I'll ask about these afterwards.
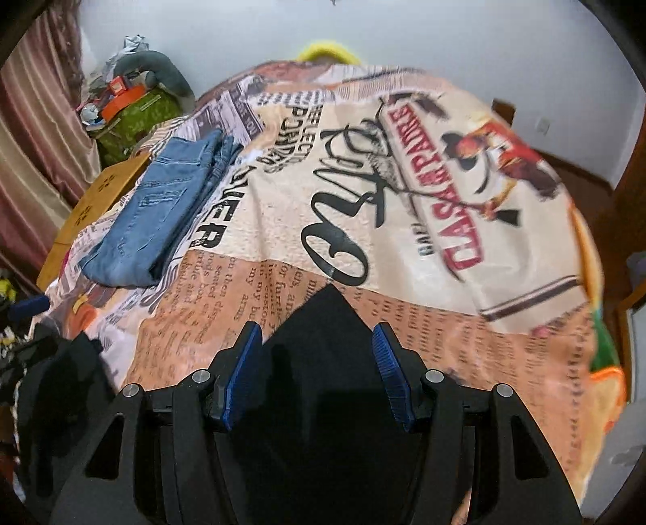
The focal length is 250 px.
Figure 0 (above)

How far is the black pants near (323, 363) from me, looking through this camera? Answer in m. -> 0.150 m.
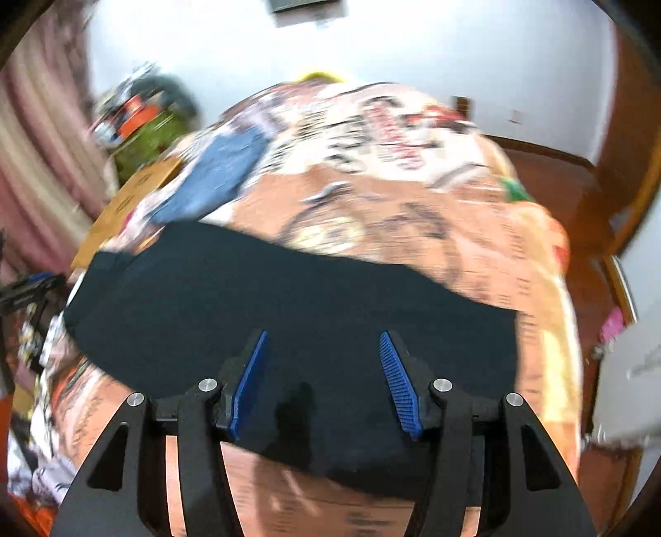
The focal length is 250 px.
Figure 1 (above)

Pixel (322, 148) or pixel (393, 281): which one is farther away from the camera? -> Pixel (322, 148).
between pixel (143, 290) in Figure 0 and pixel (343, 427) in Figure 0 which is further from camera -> Pixel (143, 290) in Figure 0.
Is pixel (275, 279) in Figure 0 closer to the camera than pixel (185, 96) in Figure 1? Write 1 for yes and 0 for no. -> 1
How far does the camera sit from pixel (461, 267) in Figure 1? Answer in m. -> 0.274 m.
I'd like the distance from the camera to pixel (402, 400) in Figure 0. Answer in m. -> 0.070 m.
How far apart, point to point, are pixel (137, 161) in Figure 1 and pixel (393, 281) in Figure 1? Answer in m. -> 1.825 m.
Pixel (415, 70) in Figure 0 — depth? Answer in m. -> 0.339 m.
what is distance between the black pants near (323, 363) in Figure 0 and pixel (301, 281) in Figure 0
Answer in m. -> 0.061 m.
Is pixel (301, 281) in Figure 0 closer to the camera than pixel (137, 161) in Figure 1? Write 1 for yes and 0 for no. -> 1
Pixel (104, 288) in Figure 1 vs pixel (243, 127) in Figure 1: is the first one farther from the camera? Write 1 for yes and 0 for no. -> 0
